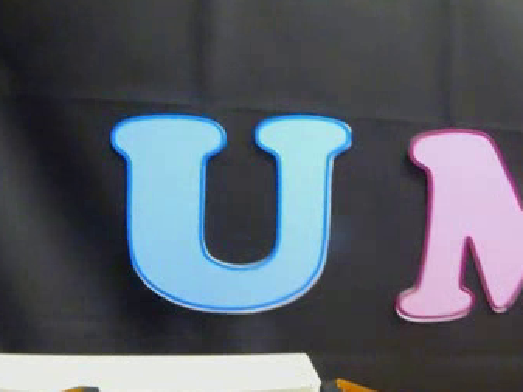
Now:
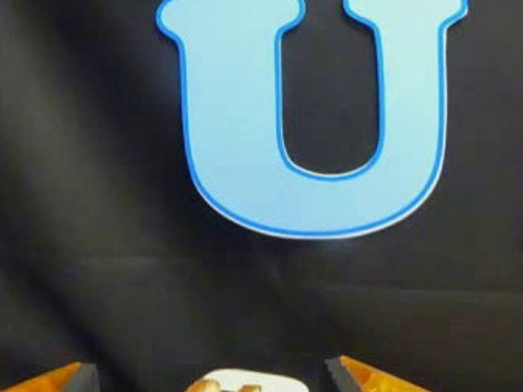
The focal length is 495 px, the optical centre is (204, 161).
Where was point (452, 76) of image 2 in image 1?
[336, 194]
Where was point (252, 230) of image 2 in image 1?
[179, 304]
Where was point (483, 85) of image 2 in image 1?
[360, 199]
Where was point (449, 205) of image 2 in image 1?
[336, 286]
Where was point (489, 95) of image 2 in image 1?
[364, 206]
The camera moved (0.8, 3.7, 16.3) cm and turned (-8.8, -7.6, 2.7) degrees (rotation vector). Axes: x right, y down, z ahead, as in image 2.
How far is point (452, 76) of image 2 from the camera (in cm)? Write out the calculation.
Match in image 1: (336, 194)
Lens distortion: too large to triangulate
Depth by eye ≈ 45.0 cm
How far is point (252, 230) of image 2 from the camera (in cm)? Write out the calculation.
Match in image 1: (179, 304)
Lens distortion: too large to triangulate
Depth by eye ≈ 52.6 cm
